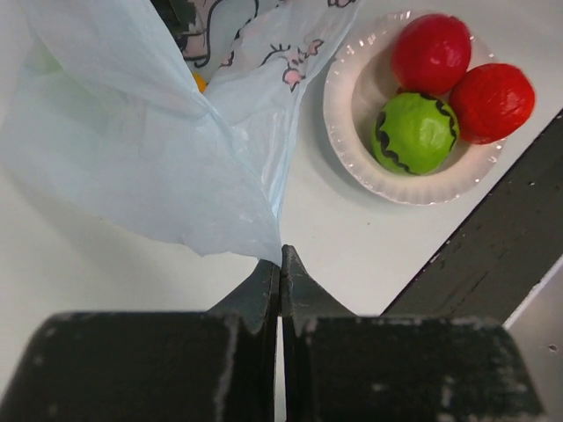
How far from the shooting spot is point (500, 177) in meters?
0.413

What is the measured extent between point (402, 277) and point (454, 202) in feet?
0.355

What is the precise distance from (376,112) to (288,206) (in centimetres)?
14.3

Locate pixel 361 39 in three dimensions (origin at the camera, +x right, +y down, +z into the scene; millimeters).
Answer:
(80, -175, 359)

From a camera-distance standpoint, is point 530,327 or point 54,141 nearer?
point 54,141

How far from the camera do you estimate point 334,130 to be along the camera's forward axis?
13.98 inches

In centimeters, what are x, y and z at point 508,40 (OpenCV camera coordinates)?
(27.1, -20.1, 41.7)

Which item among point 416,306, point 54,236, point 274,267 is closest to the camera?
point 274,267

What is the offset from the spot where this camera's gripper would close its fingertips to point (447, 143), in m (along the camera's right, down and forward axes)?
(0.152, -0.076, 0.168)

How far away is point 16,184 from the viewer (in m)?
0.353

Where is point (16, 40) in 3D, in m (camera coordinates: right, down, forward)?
(-0.280, -0.172, 0.355)

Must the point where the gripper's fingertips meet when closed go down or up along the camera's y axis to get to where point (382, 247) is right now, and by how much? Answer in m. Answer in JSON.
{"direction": "down", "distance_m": 0.029}

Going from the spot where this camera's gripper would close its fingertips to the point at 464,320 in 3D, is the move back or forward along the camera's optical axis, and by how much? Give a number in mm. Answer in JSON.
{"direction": "back", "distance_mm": 115}

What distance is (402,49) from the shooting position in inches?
13.25

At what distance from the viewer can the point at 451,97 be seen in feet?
1.132

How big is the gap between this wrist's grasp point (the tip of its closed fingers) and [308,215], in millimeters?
240

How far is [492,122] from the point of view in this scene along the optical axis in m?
0.325

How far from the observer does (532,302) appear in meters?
0.410

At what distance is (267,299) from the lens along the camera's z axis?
0.089 metres

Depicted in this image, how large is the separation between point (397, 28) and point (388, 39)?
0.55 inches

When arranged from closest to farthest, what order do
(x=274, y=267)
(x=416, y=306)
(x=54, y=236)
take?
(x=274, y=267), (x=54, y=236), (x=416, y=306)

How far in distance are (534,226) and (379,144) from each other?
9.28 inches

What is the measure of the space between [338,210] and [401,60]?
16.7 cm

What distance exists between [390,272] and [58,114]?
384 mm

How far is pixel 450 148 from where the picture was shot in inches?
12.65

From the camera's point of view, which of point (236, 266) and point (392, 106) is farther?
point (236, 266)

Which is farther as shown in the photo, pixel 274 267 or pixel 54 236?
pixel 54 236
